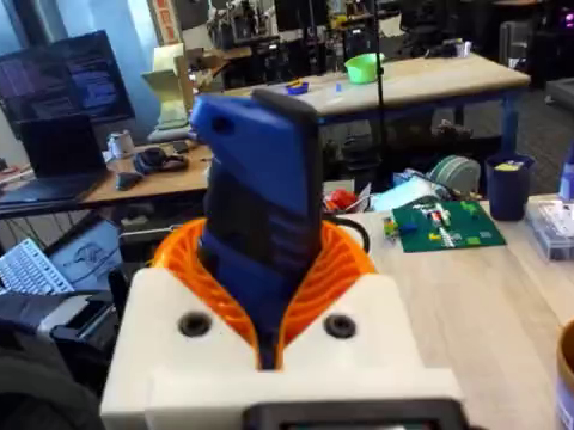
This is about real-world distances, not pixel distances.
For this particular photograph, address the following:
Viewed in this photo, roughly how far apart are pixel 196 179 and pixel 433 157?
1.334 metres

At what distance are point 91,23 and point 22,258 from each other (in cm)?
265.9

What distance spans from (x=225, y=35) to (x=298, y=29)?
0.826 meters

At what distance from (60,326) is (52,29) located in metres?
3.402

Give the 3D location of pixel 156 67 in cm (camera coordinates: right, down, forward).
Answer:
(-70.9, -80.0, 230.7)

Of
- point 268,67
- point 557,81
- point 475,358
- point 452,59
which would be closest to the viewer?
point 475,358

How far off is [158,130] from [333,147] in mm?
1144

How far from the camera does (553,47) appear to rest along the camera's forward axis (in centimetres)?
422.5

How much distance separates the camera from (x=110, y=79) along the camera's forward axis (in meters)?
1.749

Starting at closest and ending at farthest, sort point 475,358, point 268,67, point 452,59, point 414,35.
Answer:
point 475,358
point 452,59
point 268,67
point 414,35

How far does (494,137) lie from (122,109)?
1.724 metres

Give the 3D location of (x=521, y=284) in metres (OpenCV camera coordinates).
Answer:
(0.333, 0.099, 0.649)

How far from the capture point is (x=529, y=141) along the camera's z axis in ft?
10.657

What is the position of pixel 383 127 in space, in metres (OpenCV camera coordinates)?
(0.458, -0.423, 2.131)

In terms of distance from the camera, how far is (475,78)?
7.123 ft

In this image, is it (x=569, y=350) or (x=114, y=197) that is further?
(x=114, y=197)

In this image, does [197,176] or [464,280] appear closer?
[464,280]

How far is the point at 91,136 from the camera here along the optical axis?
170.0 centimetres

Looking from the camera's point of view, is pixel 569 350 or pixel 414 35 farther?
pixel 414 35

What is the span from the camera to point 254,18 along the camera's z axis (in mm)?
4588

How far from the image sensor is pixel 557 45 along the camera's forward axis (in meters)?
4.226

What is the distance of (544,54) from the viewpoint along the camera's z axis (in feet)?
14.077

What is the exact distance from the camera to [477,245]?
750mm
